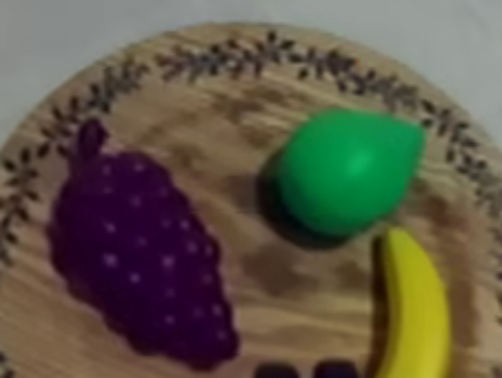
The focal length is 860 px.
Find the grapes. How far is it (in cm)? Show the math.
Position in the image: (141, 261)
Edges: (64, 181), (239, 342)
Span in the image = sqrt((239 - 64)^2 + (342 - 181)^2) = 238 px
Real span ≈ 11.8 cm
Distance from the camera = focal length * real span / span in the image = 860 * 11.8 / 238 = 42.6 cm
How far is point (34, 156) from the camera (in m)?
0.454
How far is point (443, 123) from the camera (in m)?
0.503
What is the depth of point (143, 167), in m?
0.418
